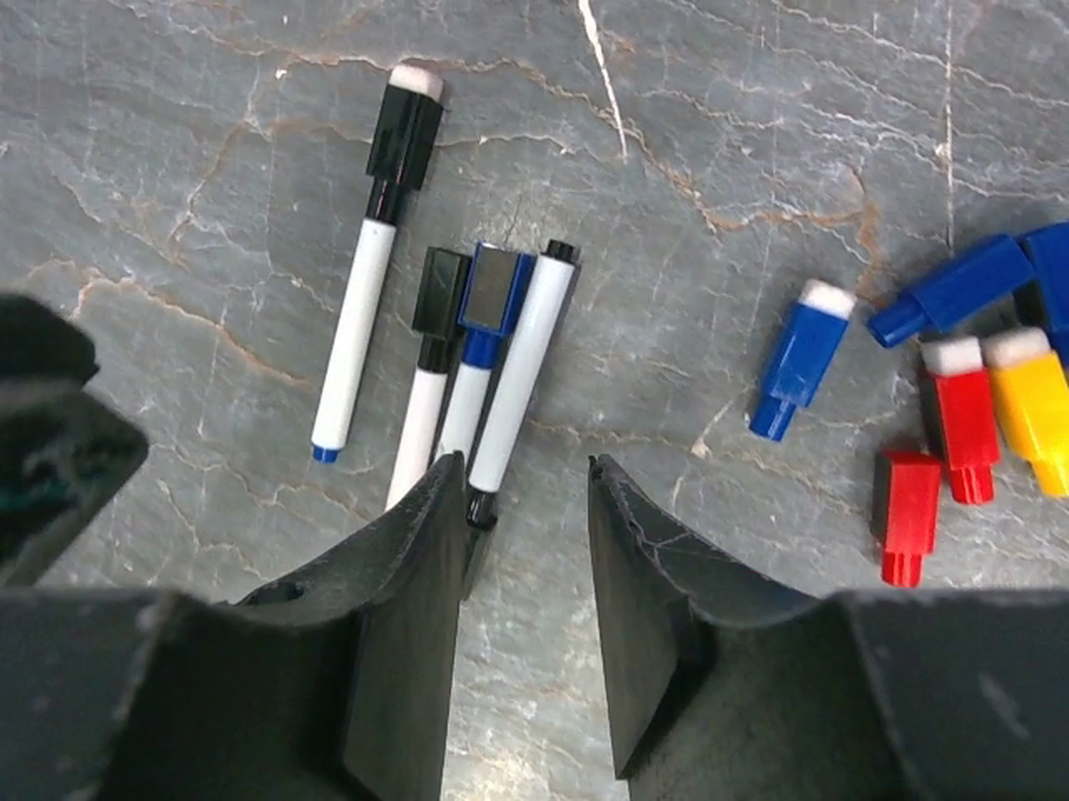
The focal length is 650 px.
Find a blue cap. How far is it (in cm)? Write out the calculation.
Location: (989, 271)
Opposite edges: (934, 270), (964, 320)
Size in pixels = √((964 − 934)² + (320 − 270)²) = 58 px
Real size ≈ 1.3 cm
Distance from the camera = focal length × real size / size in pixels = 650 × 1.3 / 58 = 14.6 cm
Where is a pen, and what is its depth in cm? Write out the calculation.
Location: (410, 112)
Opposite edges: (323, 462), (421, 68)
Size in pixels = √((421 − 323)² + (462 − 68)²) = 406 px
Real size ≈ 11.2 cm
Distance from the camera = focal length × real size / size in pixels = 650 × 11.2 / 406 = 17.9 cm
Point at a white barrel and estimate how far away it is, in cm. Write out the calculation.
Location: (552, 279)
Opposite edges: (483, 491), (557, 259)
Size in pixels = √((557 − 483)² + (491 − 259)²) = 244 px
Real size ≈ 6.7 cm
Distance from the camera = focal length × real size / size in pixels = 650 × 6.7 / 244 = 17.8 cm
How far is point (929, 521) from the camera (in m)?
0.158
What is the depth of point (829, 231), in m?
0.163
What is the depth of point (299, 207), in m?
0.190
